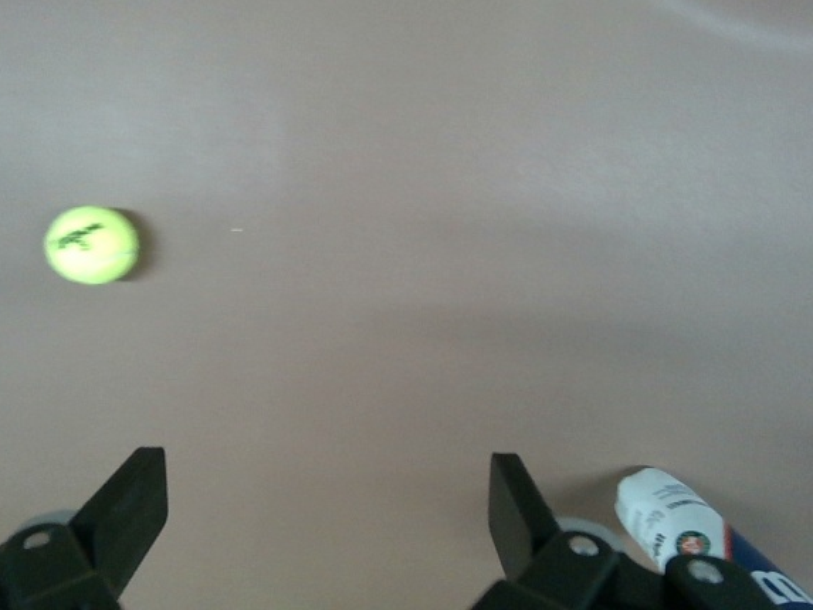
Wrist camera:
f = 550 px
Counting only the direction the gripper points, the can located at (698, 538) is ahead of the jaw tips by 0.282 meters.
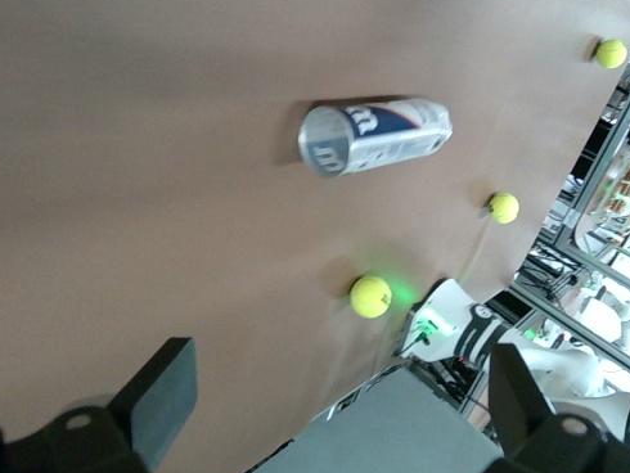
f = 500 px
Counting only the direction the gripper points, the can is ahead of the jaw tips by 0.390 meters.
